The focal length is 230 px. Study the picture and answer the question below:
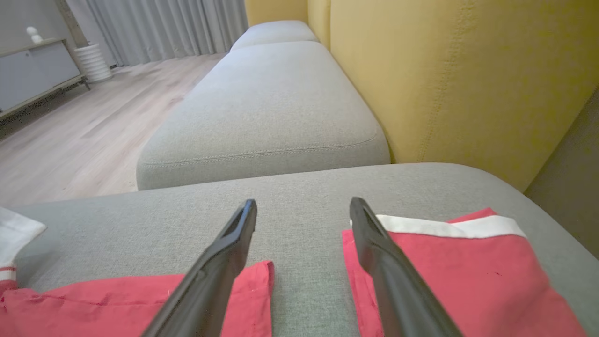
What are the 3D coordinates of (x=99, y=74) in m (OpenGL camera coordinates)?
(-2.231, 1.256, -2.475)

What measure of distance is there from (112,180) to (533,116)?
1.397m

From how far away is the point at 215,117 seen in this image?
1.733 ft

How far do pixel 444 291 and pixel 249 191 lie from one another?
24.1 centimetres

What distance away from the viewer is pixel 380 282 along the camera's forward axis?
75 millimetres

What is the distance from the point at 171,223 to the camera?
0.266 metres

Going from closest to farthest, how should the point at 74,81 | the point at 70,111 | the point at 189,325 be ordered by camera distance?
the point at 189,325 < the point at 70,111 < the point at 74,81

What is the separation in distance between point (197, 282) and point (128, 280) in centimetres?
19.0

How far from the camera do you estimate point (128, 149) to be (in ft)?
4.034

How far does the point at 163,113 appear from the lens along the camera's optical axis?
5.189 feet

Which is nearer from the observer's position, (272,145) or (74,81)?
(272,145)

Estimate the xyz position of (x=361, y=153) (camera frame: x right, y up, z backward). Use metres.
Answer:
(0.123, 0.067, -0.463)

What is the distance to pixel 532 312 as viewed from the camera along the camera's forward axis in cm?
14.8

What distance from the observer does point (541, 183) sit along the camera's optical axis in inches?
18.72

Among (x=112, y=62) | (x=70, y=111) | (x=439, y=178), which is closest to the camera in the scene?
(x=439, y=178)

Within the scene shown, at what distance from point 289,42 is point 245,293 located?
1273 mm

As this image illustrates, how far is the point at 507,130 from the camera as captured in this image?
38.5cm

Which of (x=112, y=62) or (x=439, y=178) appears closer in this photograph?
(x=439, y=178)

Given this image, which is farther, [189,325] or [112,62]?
[112,62]

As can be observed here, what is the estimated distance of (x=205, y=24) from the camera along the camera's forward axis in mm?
2872

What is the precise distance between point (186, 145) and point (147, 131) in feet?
3.766

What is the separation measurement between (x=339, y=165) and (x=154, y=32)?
145.07 inches

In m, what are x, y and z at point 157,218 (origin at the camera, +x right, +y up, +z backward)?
(-0.173, -0.038, -0.278)
